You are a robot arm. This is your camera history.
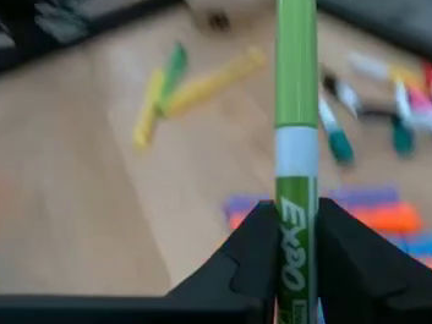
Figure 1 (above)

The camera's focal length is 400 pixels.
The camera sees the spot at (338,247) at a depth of 0.08 m.
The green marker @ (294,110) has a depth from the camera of 0.09 m.
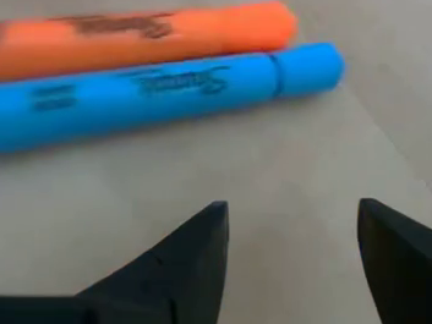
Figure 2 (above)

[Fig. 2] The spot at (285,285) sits 0.13 m from the camera.
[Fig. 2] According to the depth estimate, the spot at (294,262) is 0.13 m from the camera.
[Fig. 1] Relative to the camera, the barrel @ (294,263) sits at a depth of 0.09 m.
